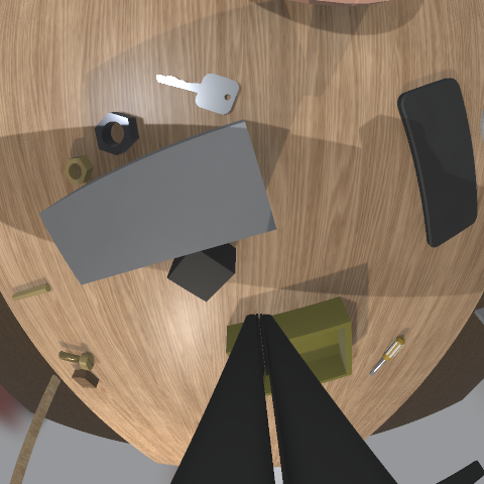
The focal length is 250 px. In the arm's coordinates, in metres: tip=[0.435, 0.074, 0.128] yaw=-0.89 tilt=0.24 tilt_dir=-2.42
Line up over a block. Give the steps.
Block: pixel (204, 270)
Spot straight below the gripper: (251, 242)
Error right in the image ≈ -0.033 m
Error up in the image ≈ -0.003 m
Image right, in the arm's axes = (cos(yaw), sin(yaw)) = (cos(-0.89), sin(-0.89)) = (0.629, -0.777)
Image up, in the arm's axes = (-sin(yaw), cos(yaw)) = (0.777, 0.629)
Move = error right × image right + error up × image up = -0.033 × (0.629, -0.777) + (-0.003) × (0.777, 0.629) = (-0.023, 0.024) m
Target = tip + move = (0.435, 0.074) + (-0.023, 0.024) = (0.412, 0.098) m
Distance to move = √((-0.023)² + 0.024²) = 0.033 m
Lined up to begin with (within 0.02 m)? 0.033 ≥ 0.02, so no
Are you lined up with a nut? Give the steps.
Nut: pixel (106, 133)
Spot straight below the gripper: (251, 242)
Error right in the image ≈ -0.101 m
Error up in the image ≈ 0.086 m
Image right, in the arm's axes = (cos(yaw), sin(yaw)) = (cos(-0.89), sin(-0.89)) = (0.629, -0.777)
Image up, in the arm's axes = (-sin(yaw), cos(yaw)) = (0.777, 0.629)
Move = error right × image right + error up × image up = -0.101 × (0.629, -0.777) + 0.086 × (0.777, 0.629) = (0.003, 0.133) m
Target = tip + move = (0.435, 0.074) + (0.003, 0.133) = (0.438, 0.207) m
Distance to move = √(0.003² + 0.133²) = 0.133 m
Lined up (within 0.02 m)? 0.133 ≥ 0.02, so no
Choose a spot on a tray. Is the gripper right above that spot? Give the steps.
Tray: pixel (318, 347)
Spot straight below the gripper: (251, 242)
Error right in the image ≈ 0.078 m
Error up in the image ≈ -0.129 m
Image right, in the arm's axes = (cos(yaw), sin(yaw)) = (cos(-0.89), sin(-0.89)) = (0.629, -0.777)
Image up, in the arm's axes = (-sin(yaw), cos(yaw)) = (0.777, 0.629)
Move = error right × image right + error up × image up = 0.078 × (0.629, -0.777) + (-0.129) × (0.777, 0.629) = (-0.051, -0.142) m
Target = tip + move = (0.435, 0.074) + (-0.051, -0.142) = (0.384, -0.068) m
Distance to move = √((-0.051)² + (-0.142)²) = 0.151 m
Lined up (within 0.02 m)? 0.151 ≥ 0.02, so no
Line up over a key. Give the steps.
Key: pixel (208, 91)
Spot straight below the gripper: (251, 242)
Error right in the image ≈ -0.031 m
Error up in the image ≈ 0.108 m
Image right, in the arm's axes = (cos(yaw), sin(yaw)) = (cos(-0.89), sin(-0.89)) = (0.629, -0.777)
Image up, in the arm's axes = (-sin(yaw), cos(yaw)) = (0.777, 0.629)
Move = error right × image right + error up × image up = -0.031 × (0.629, -0.777) + 0.108 × (0.777, 0.629) = (0.064, 0.092) m
Target = tip + move = (0.435, 0.074) + (0.064, 0.092) = (0.499, 0.166) m
Distance to move = √(0.064² + 0.092²) = 0.112 m
Lined up to begin with (within 0.02 m)? 0.112 ≥ 0.02, so no
